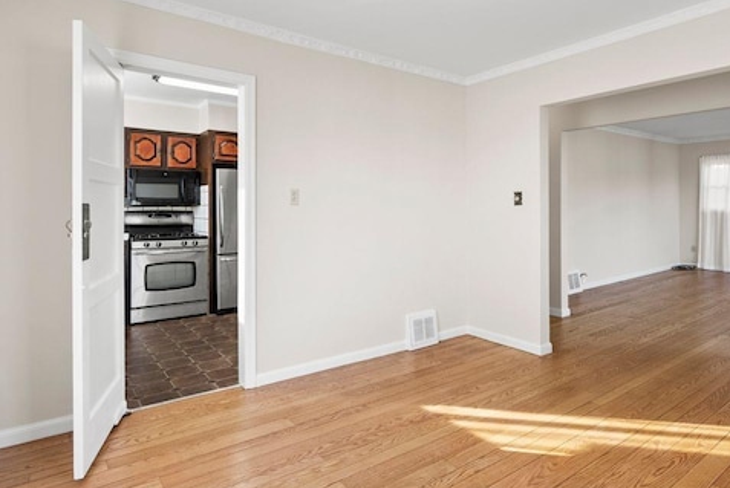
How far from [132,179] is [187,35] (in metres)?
3.18

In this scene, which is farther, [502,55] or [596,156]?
[596,156]

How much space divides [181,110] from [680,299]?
23.4ft

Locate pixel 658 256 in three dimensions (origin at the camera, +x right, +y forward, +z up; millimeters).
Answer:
(5653, 8531, -224)

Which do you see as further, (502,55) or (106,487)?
(502,55)

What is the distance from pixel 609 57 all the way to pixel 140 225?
558 centimetres

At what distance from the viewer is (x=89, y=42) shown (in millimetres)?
2274

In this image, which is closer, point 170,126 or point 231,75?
point 231,75

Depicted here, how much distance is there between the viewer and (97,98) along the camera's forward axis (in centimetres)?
243

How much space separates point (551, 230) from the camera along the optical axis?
5.43 meters

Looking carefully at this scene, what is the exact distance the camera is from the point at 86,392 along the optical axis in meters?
2.29

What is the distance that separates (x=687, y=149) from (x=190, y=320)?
9.50 m

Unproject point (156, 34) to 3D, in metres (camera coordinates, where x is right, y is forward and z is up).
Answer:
(-1.30, 2.90, 1.32)

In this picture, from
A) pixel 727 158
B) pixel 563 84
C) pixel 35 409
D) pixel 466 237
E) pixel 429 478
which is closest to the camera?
pixel 429 478

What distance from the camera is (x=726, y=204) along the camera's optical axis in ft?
26.9

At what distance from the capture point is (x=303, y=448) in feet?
8.40

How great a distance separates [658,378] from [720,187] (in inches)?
274

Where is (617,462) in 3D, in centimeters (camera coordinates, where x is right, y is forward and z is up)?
(128, 232, -110)

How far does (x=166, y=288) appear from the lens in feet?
17.6

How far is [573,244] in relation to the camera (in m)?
6.76

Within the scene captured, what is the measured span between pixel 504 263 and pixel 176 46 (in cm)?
319

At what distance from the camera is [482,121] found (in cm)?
435

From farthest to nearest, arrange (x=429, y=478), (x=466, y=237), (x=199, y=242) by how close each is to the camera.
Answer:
(x=199, y=242), (x=466, y=237), (x=429, y=478)
